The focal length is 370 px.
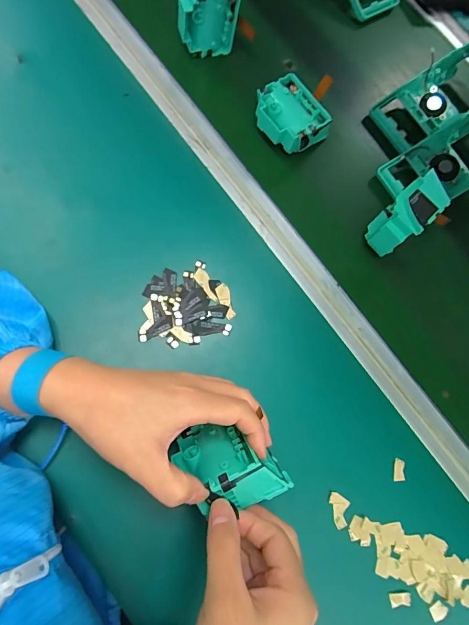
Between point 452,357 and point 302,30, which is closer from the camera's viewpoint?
point 452,357

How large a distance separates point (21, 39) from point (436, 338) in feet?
1.857

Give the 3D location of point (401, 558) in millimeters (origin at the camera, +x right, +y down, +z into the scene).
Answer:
(154, 226, 340)

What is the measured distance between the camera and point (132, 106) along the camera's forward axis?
42.0 cm

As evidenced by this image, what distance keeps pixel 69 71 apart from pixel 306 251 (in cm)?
33.2

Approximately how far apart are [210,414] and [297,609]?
120 millimetres

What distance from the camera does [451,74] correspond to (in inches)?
20.15

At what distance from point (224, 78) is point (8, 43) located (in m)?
0.243

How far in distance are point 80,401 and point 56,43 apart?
1.340 feet

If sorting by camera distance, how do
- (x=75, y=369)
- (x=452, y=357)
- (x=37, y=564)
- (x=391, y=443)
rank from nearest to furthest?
(x=37, y=564) → (x=75, y=369) → (x=391, y=443) → (x=452, y=357)

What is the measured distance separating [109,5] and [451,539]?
2.314 ft

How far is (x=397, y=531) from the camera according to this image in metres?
0.344

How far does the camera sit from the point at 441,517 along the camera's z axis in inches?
13.97

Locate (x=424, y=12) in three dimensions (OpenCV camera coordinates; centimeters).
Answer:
(28.4, -45.0, 55.3)

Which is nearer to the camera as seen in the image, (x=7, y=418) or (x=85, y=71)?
(x=7, y=418)

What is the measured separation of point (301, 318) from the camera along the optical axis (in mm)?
389

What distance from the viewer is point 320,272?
406 millimetres

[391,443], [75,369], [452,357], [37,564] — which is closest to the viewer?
[37,564]

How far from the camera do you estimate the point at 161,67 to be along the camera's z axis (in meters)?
0.448

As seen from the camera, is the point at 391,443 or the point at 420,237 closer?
the point at 391,443

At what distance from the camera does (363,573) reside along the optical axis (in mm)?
330

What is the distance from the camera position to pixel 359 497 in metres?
0.348

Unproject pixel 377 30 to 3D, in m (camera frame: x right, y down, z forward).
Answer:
(0.208, -0.409, 0.536)
